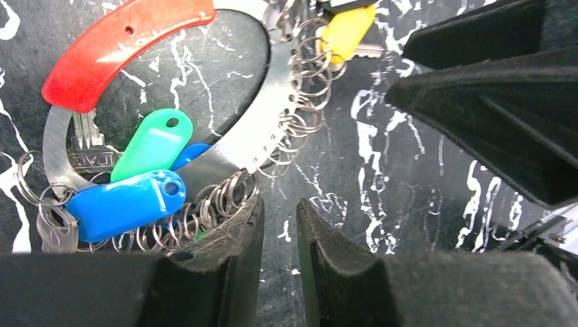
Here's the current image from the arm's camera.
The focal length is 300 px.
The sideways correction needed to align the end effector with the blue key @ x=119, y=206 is 3 inches left.
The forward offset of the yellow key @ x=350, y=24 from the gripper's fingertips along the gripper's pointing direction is 4 inches.
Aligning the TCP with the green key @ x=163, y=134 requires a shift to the left.
